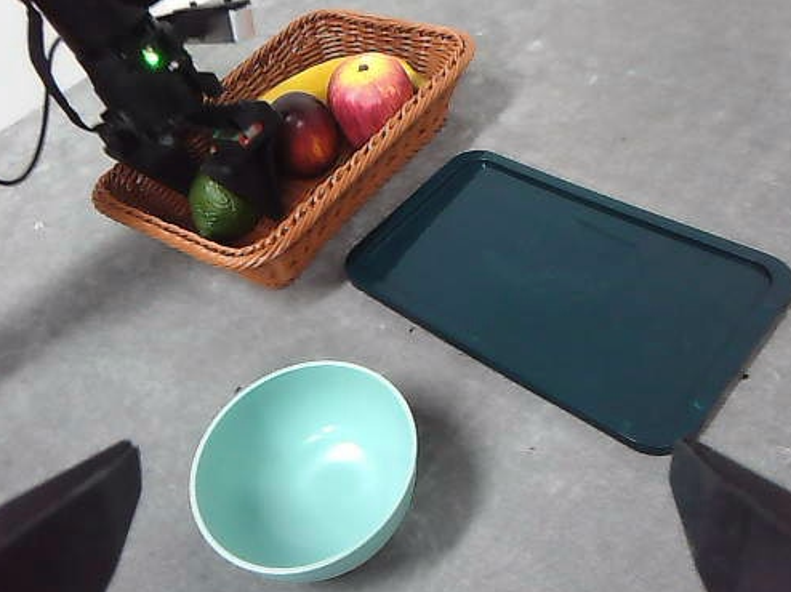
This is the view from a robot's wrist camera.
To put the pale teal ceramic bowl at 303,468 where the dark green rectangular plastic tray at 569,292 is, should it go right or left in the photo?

right

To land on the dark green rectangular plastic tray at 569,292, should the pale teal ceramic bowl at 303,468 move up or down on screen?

up

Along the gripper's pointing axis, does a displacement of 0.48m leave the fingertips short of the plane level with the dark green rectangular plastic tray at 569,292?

nope

